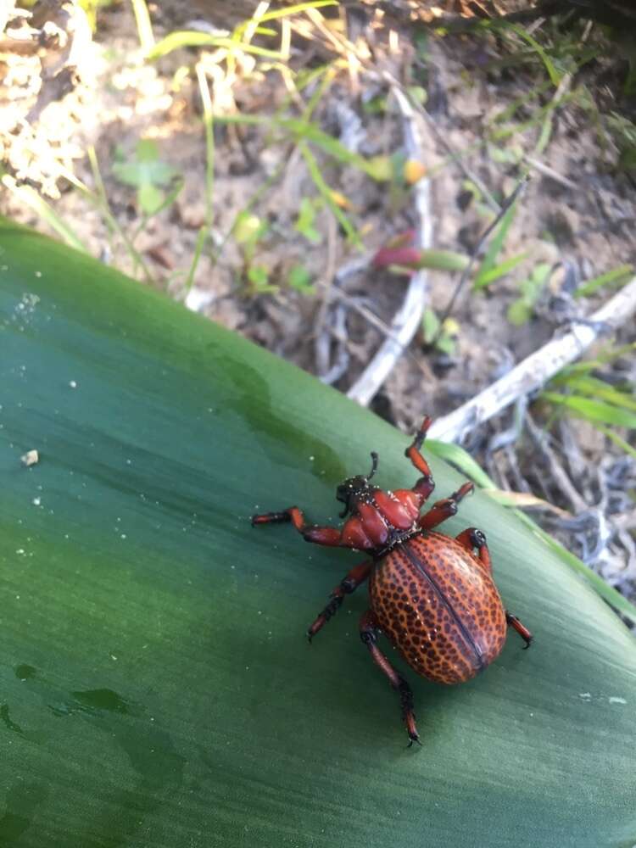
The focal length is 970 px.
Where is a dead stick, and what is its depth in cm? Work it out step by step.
Pixel: (415, 283)
Endpoints: (365, 405), (400, 90)
Size in the image = sqrt((400 - 365)^2 + (405 - 90)^2) = 317 px
Actual size: about 7.9 cm
Distance = focal length * actual size / size in the image = 970 * 7.9 / 317 = 24.2 cm
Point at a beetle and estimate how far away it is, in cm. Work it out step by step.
Pixel: (415, 579)
Endpoints: (354, 477), (471, 676)
Size in the image = sqrt((471 - 354)^2 + (676 - 477)^2) = 231 px
Actual size: about 3.9 cm
Distance = focal length * actual size / size in the image = 970 * 3.9 / 231 = 16.4 cm
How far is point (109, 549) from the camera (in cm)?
15.0
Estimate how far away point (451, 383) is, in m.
0.242
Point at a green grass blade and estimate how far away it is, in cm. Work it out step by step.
Pixel: (304, 135)
Endpoints: (214, 116), (372, 165)
Size in the image = sqrt((372 - 214)^2 + (165 - 116)^2) = 165 px
Actual size: about 4.2 cm
Distance = focal length * actual size / size in the image = 970 * 4.2 / 165 = 24.7 cm
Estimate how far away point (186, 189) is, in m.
0.242
